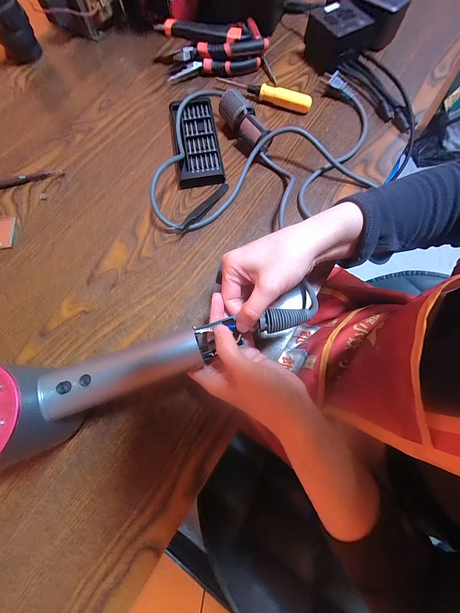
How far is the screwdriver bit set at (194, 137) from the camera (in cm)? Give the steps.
Opposite edges: (191, 100), (204, 186)
Actual span across the view ≈ 13.1 cm
Apparent span = sqrt((204 - 191)^2 + (186 - 100)^2) = 87 px
Focal length ≈ 230 px
Depth = focal length * actual span / apparent span = 230 * 13.1 / 87 = 34.6 cm
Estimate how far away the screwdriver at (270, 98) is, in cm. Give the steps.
Opposite edges: (216, 79), (311, 105)
Actual span across the view ≈ 16.1 cm
Apparent span = sqrt((311 - 216)^2 + (105 - 79)^2) = 98 px
Depth = focal length * actual span / apparent span = 230 * 16.1 / 98 = 37.8 cm
